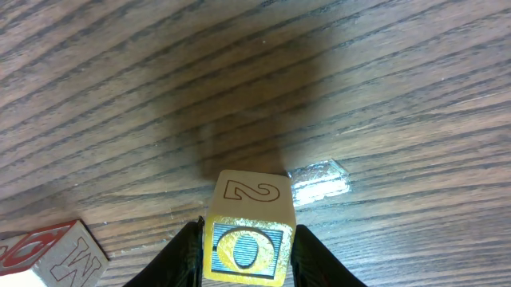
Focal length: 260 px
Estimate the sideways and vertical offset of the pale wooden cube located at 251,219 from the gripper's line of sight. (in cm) 0.0 centimeters left and 1.2 centimeters up should do it.
